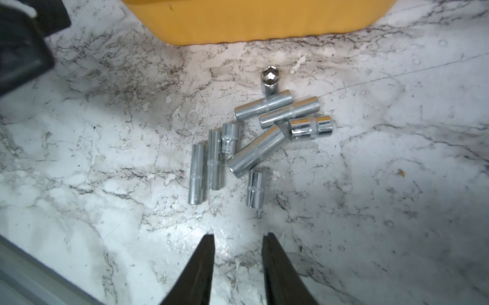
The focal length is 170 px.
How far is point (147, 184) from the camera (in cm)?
16.1
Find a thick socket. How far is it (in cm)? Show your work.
Pixel: (308, 128)
Opposite edges: (290, 131), (332, 124)
Apparent size = √((332 - 290)² + (131 - 124)²) = 43 px
Actual size ≈ 3.1 cm
Depth = focal length · actual size / apparent size = 170 · 3.1 / 43 = 12.3 cm
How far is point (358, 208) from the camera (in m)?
0.126
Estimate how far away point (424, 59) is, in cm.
13.4
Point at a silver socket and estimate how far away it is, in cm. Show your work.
Pixel: (281, 98)
Opposite edges: (235, 115), (291, 95)
Apparent size = √((291 - 235)² + (115 - 95)²) = 59 px
Actual size ≈ 4.9 cm
Depth = focal length · actual size / apparent size = 170 · 4.9 / 59 = 14.1 cm
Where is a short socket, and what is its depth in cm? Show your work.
Pixel: (230, 137)
Opposite edges: (229, 153), (230, 123)
Apparent size = √((230 - 229)² + (153 - 123)²) = 30 px
Actual size ≈ 2.4 cm
Depth = focal length · actual size / apparent size = 170 · 2.4 / 30 = 13.6 cm
